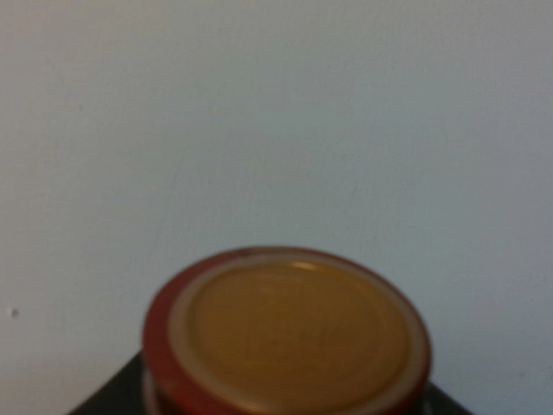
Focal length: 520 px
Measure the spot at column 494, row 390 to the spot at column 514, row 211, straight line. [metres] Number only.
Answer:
0.102
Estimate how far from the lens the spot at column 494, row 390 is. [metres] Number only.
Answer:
0.270
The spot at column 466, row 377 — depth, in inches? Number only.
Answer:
10.3
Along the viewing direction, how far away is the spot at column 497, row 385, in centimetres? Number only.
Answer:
26.9
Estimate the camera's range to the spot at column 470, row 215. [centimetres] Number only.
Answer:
22.2
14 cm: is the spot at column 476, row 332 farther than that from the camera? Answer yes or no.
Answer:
Yes
